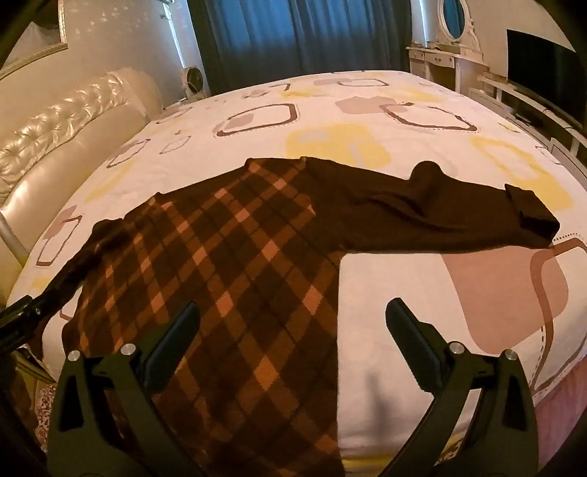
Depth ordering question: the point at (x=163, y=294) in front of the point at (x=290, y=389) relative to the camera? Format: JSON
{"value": false}
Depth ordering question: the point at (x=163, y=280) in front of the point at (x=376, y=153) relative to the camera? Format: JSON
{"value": true}
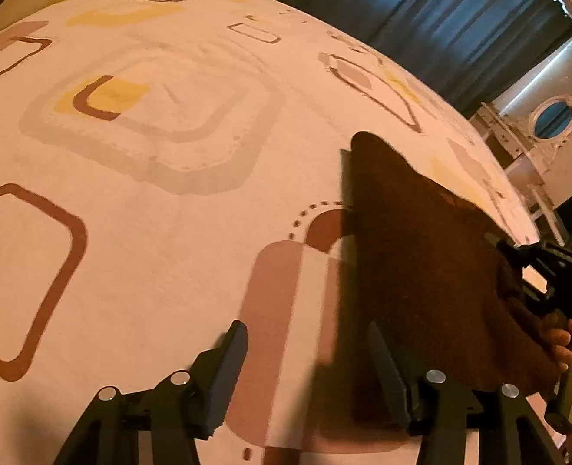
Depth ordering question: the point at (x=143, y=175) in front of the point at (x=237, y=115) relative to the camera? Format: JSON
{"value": true}
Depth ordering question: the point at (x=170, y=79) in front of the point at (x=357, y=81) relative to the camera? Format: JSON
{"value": true}
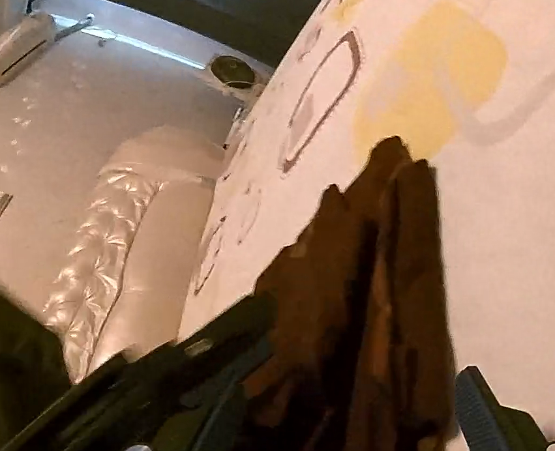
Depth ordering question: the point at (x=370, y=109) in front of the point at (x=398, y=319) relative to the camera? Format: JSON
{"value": false}
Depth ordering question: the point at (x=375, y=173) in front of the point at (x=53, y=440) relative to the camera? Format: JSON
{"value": false}
